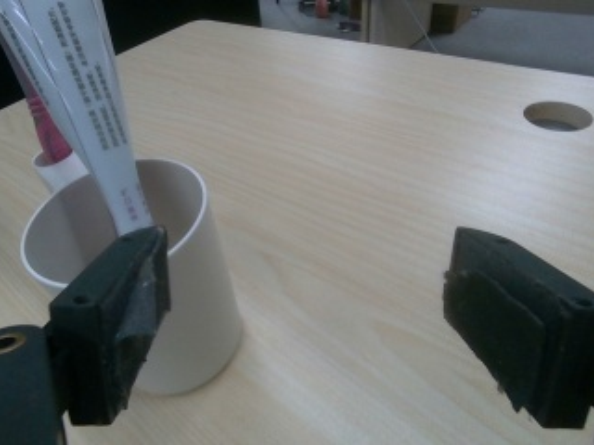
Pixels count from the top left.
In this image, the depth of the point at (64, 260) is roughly 17.0 centimeters.
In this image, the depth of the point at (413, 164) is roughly 32.2 centimeters.
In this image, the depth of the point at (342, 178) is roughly 31.5 centimeters.
